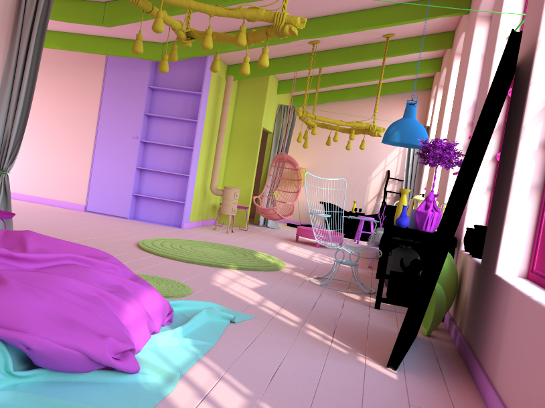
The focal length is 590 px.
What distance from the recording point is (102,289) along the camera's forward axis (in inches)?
130

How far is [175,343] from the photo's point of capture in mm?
3583

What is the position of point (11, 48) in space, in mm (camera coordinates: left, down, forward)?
(2511, -1499, 5639)

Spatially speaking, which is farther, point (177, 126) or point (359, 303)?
point (177, 126)

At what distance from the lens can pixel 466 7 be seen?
8495 millimetres

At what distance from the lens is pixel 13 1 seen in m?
5.60

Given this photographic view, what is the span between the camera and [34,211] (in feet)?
30.7

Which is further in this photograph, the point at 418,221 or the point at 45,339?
the point at 418,221

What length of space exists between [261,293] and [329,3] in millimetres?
4610

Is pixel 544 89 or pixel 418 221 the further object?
pixel 418 221

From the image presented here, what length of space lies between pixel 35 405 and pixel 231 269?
14.2 ft

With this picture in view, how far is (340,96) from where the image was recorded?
1485cm

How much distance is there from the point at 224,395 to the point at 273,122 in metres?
10.7

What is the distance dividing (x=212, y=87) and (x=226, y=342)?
7.33 metres

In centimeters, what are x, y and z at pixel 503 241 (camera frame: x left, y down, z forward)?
(-151, 25, 394)

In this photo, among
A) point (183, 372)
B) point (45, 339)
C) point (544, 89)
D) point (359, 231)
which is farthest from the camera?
point (359, 231)

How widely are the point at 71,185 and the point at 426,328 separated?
24.4 feet

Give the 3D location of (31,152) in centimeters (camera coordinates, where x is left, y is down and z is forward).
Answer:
(435, -94, 1059)

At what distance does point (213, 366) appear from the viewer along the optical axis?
3332 millimetres

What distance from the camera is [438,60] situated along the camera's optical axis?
12476mm

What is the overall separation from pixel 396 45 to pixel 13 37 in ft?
22.8

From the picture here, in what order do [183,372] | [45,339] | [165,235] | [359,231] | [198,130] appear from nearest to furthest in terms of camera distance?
[45,339]
[183,372]
[165,235]
[198,130]
[359,231]

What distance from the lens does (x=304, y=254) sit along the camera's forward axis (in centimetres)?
930
